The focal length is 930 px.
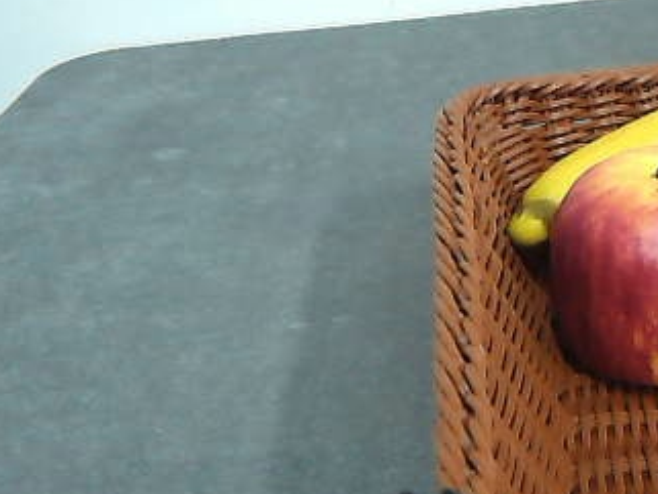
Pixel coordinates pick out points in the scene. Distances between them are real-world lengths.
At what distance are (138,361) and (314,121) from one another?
23.5 centimetres

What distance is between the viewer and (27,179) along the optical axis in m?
0.535

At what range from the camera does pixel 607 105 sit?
0.385 m

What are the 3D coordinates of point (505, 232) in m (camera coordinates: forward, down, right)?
(0.327, -0.005, 0.062)

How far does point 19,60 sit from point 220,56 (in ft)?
0.504

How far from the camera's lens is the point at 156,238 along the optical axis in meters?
0.451

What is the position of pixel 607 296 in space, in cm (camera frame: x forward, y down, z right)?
(26.7, 1.4, 8.2)

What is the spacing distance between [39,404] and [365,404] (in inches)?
4.76

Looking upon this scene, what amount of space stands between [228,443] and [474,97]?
173 millimetres

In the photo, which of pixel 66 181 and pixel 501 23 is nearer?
pixel 66 181

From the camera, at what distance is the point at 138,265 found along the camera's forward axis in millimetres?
432

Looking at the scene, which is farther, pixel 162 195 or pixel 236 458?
pixel 162 195

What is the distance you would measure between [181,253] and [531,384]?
0.212m

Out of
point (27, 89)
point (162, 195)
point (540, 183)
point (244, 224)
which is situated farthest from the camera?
point (27, 89)

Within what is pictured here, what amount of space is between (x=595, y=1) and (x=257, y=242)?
382 mm

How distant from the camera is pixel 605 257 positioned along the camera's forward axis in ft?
0.868

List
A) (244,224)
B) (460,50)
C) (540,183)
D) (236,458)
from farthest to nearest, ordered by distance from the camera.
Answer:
(460,50) > (244,224) > (540,183) > (236,458)

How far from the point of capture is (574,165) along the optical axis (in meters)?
0.340

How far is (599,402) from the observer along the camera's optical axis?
0.287m

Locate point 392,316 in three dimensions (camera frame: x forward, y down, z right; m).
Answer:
(0.365, 0.027, 0.025)

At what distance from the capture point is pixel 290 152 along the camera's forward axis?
0.519 meters

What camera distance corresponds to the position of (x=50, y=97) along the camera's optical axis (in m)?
0.684

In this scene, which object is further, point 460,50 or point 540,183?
point 460,50
